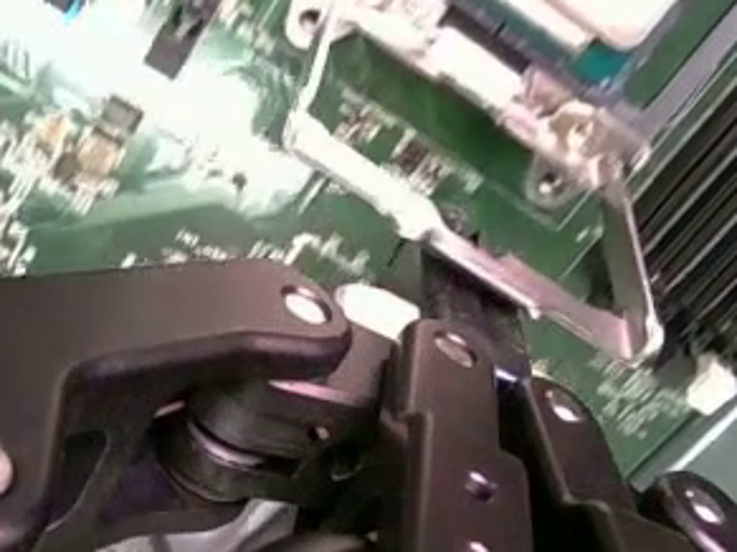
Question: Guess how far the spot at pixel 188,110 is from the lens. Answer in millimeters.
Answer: 195 millimetres

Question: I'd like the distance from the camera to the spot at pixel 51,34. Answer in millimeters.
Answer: 188 millimetres

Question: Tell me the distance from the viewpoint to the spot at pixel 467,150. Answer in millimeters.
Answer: 198 millimetres

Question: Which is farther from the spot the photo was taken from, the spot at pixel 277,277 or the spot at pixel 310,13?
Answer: the spot at pixel 310,13

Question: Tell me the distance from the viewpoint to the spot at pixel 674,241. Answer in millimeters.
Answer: 202 millimetres

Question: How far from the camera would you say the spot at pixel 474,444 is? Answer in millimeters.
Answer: 101 millimetres

